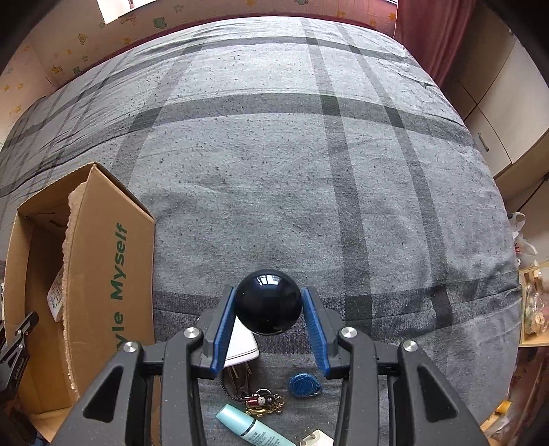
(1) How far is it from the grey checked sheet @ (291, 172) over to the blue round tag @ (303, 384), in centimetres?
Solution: ~22.2 cm
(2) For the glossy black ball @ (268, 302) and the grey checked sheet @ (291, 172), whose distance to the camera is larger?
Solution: The grey checked sheet
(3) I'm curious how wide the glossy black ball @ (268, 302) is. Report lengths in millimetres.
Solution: ~35 mm
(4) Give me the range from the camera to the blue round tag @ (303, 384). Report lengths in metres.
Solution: ~0.160 m
